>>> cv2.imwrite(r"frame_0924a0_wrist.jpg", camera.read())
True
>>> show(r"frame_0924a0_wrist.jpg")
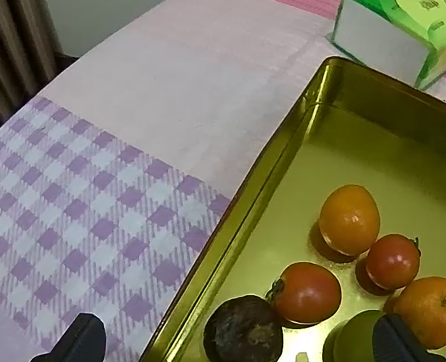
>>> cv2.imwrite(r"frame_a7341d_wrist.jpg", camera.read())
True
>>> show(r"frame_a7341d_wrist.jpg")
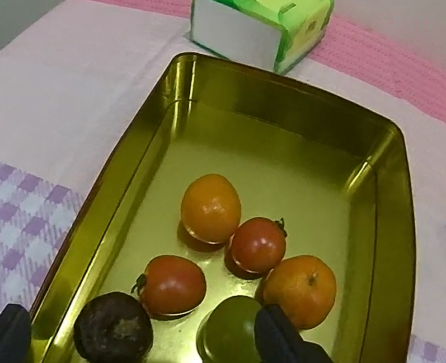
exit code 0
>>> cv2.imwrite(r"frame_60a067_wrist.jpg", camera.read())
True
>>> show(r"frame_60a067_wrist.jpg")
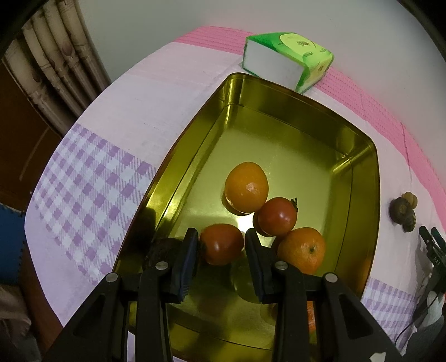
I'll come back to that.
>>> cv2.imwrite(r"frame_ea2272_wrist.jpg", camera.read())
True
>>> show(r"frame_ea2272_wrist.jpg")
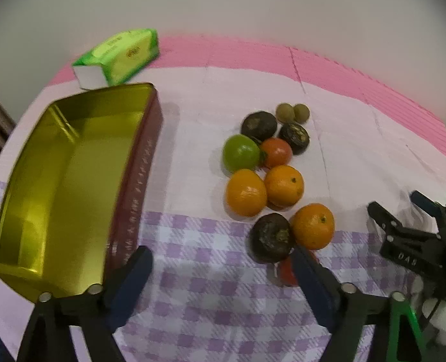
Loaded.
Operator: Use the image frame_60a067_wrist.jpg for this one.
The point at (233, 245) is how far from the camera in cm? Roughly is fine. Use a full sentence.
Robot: The camera sees the point at (233, 245) at a depth of 11cm.
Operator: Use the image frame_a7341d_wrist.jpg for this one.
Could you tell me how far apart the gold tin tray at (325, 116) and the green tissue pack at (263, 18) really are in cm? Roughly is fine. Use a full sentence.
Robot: The actual distance between the gold tin tray at (325, 116) and the green tissue pack at (263, 18) is close to 10cm.
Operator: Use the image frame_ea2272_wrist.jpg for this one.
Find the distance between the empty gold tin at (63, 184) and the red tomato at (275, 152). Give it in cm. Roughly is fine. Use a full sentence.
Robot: As the crow flies, the empty gold tin at (63, 184) to the red tomato at (275, 152) is 25cm.
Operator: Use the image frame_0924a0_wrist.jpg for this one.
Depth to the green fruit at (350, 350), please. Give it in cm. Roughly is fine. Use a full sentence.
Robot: Seen from the camera, the green fruit at (350, 350) lies at a depth of 15cm.
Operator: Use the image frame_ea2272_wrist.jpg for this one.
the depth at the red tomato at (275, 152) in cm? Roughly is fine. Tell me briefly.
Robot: The depth of the red tomato at (275, 152) is 18cm.
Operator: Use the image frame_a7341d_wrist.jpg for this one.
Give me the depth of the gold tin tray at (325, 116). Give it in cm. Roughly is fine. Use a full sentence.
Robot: The gold tin tray at (325, 116) is at a depth of 25cm.
